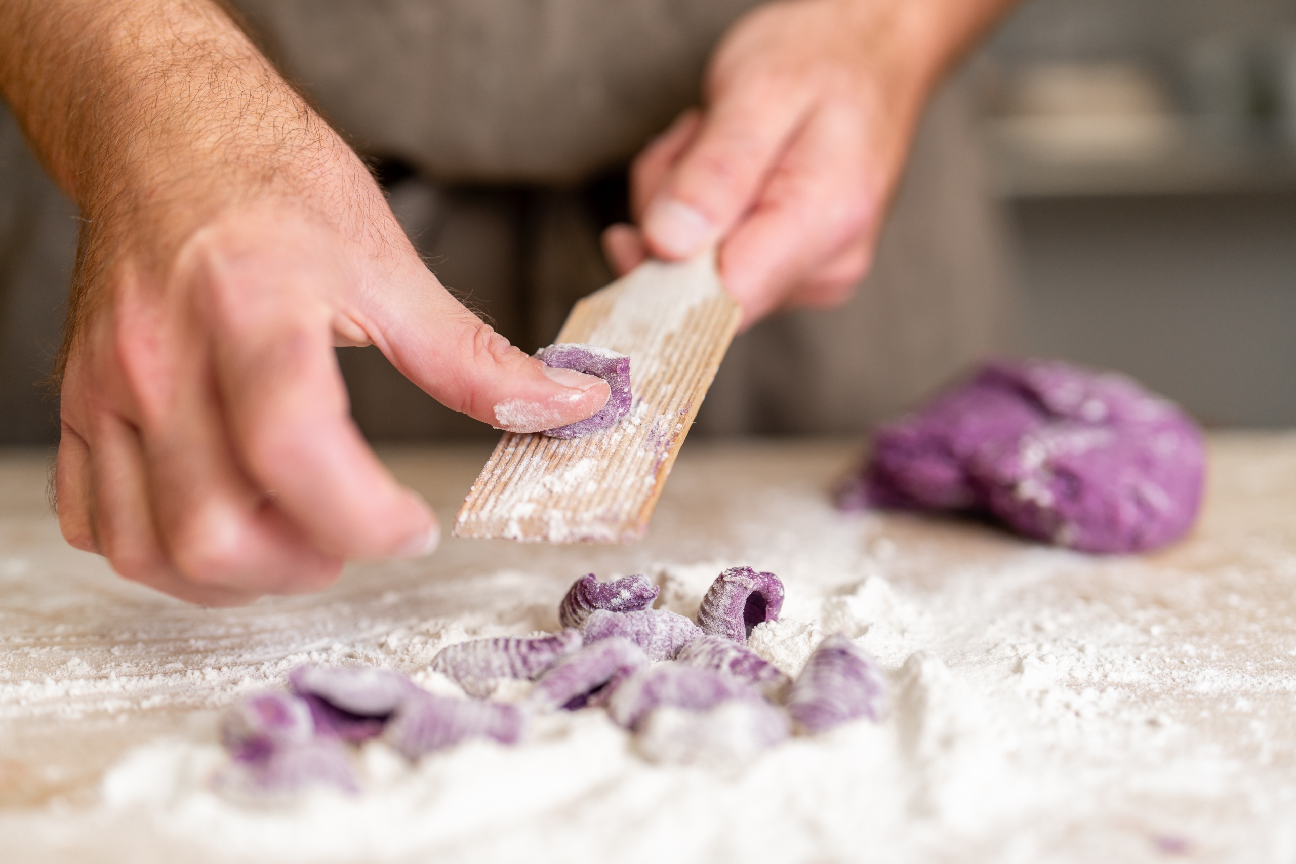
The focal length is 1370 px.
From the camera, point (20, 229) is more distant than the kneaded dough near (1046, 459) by 129 millimeters.
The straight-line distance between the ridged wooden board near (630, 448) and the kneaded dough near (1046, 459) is 203 millimeters.
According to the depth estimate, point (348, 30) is 596 millimeters from the camera.
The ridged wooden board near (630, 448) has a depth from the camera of 369 millimeters.
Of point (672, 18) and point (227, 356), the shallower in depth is point (227, 356).
